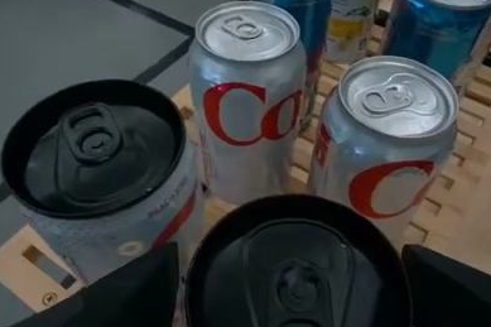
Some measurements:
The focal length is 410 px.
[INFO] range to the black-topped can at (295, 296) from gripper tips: 1.4 cm
